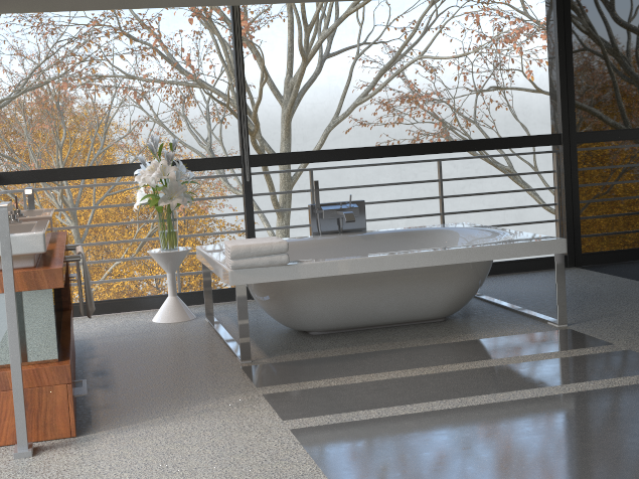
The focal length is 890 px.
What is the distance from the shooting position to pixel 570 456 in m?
3.21

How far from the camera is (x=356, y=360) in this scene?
4696 millimetres

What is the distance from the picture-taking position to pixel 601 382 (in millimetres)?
4085

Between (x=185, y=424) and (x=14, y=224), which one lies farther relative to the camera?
(x=14, y=224)

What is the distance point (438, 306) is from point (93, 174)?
2645 mm

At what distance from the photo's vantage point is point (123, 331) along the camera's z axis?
5.77 meters

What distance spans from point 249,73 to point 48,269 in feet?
16.4

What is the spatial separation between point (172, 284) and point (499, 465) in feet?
11.0

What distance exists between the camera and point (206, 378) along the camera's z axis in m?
4.48

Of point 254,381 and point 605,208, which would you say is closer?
point 254,381

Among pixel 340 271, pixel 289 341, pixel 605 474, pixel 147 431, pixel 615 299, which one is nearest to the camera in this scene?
pixel 605 474

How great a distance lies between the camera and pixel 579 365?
4.39m

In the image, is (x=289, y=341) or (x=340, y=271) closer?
(x=340, y=271)

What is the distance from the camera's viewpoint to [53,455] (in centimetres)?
345

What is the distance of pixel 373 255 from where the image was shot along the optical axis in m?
4.96

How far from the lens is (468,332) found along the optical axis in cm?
522

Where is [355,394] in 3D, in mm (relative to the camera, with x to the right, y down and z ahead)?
(160, 699, 4078)

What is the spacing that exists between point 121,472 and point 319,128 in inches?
215

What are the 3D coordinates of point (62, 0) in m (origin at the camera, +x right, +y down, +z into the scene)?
(-1.80, -1.68, 6.10)

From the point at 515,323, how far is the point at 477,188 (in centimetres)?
366

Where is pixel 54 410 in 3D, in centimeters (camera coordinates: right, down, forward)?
(-108, 70, 362)

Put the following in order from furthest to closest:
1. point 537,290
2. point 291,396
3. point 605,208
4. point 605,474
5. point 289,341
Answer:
point 605,208, point 537,290, point 289,341, point 291,396, point 605,474

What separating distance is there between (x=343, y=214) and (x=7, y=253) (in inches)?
118
